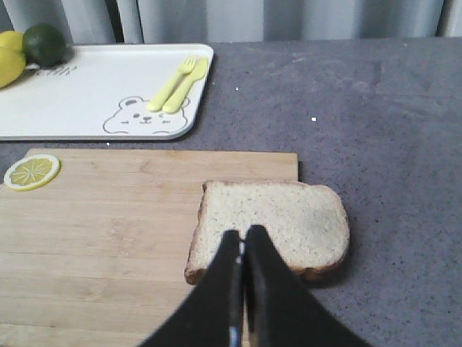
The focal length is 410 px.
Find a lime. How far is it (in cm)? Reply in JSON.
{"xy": [44, 45], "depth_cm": 66.4}
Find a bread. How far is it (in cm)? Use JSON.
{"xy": [302, 216], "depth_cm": 37.7}
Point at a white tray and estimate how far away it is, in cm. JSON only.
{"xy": [93, 97], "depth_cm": 61.4}
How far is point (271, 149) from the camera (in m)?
0.501
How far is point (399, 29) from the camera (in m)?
0.728
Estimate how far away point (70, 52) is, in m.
0.738
